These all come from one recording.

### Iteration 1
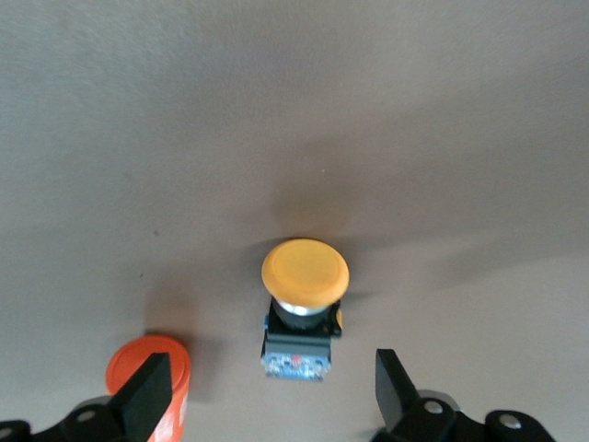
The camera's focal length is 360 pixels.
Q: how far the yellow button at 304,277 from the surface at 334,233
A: 3 centimeters
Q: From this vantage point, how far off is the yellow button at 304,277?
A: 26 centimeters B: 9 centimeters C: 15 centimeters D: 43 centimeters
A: C
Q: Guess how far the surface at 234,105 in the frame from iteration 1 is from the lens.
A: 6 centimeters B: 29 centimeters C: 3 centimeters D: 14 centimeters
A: D
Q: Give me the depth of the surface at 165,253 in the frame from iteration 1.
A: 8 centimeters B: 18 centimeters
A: B

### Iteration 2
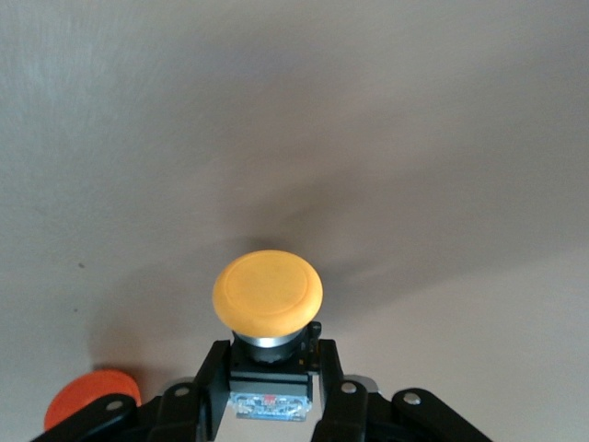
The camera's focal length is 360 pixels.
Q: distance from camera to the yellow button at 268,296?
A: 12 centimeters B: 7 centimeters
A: A
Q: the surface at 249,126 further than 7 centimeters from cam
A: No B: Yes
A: B
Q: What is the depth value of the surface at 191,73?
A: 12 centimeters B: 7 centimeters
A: A

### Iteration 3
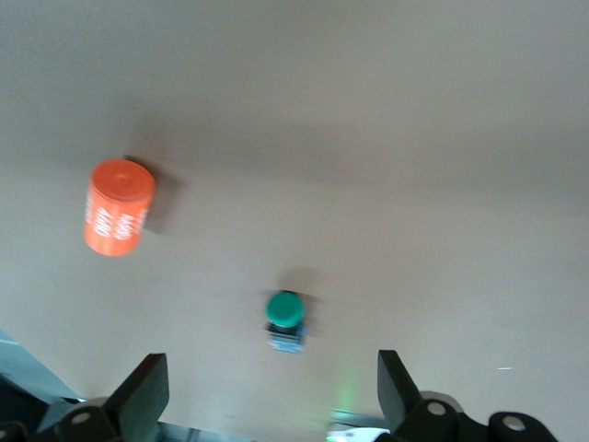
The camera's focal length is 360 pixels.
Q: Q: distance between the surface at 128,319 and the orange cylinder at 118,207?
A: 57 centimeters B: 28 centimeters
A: B
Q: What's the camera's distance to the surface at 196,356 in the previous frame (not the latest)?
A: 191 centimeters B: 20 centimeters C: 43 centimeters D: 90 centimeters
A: B
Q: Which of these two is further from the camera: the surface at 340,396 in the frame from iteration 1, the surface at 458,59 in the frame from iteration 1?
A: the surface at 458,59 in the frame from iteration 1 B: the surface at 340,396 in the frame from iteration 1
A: B
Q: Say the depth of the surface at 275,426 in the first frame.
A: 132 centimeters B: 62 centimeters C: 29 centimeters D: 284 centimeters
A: C
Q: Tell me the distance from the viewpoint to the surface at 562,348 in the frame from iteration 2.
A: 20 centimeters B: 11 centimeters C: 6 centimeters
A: A
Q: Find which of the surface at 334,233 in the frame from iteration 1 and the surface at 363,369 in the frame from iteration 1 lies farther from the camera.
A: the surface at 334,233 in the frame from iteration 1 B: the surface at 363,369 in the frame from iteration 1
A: B
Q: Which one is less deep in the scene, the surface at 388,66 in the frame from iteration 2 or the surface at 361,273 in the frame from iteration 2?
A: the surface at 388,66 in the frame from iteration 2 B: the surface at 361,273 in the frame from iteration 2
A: A
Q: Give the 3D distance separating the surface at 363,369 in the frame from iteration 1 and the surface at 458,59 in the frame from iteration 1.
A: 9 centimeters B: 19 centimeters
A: B
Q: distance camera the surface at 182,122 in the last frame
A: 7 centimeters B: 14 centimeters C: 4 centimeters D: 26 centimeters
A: D
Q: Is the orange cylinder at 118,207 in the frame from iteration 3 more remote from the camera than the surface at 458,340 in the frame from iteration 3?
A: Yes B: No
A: B
